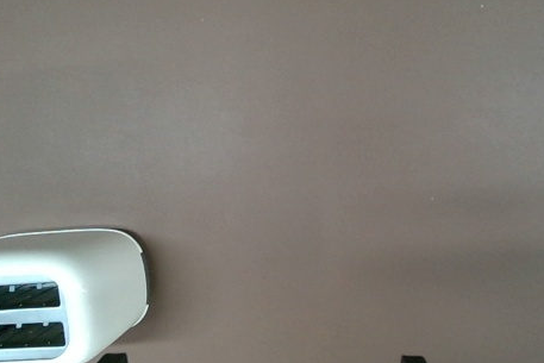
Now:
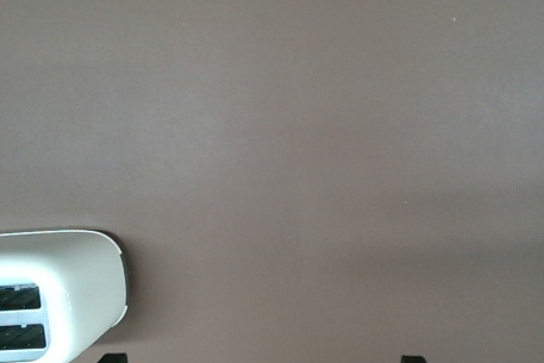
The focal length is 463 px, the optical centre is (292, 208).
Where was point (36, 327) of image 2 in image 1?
[57, 326]
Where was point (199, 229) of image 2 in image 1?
[219, 227]
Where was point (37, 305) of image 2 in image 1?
[57, 303]
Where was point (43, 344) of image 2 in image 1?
[62, 342]
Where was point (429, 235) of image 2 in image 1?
[457, 232]
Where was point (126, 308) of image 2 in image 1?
[147, 307]
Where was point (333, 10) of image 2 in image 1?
[355, 0]
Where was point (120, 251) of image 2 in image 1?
[141, 250]
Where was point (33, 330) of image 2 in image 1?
[55, 328]
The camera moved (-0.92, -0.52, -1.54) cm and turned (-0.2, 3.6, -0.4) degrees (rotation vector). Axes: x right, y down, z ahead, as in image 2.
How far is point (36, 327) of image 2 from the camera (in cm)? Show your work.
Match in image 1: (57, 326)
Lens distortion: small
Corrected for the turn = (57, 326) rotated by (0.2, -3.6, 0.4) degrees = (19, 327)
Shift in x = 19 - 36 = -17 px
Pixels from centre = 19 - 292 = -273 px
Depth = (focal length * move right - pixels from centre * move ahead) / shift = (463 * (-0.92) - (-273) * (-1.54)) / (-17) = (-425.96 - 420.42) / (-17) = -846.38 / (-17) = 49.8 cm
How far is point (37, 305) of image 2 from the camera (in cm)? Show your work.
Match in image 1: (57, 303)
Lens distortion: small
Corrected for the turn = (57, 303) rotated by (0.2, -3.6, 0.4) degrees = (19, 303)
Shift in x = 19 - 37 = -18 px
Pixels from centre = 19 - 292 = -273 px
Depth = (focal length * move right - pixels from centre * move ahead) / shift = (463 * (-0.92) - (-273) * (-1.54)) / (-18) = (-425.96 - 420.42) / (-18) = -846.38 / (-18) = 47.0 cm
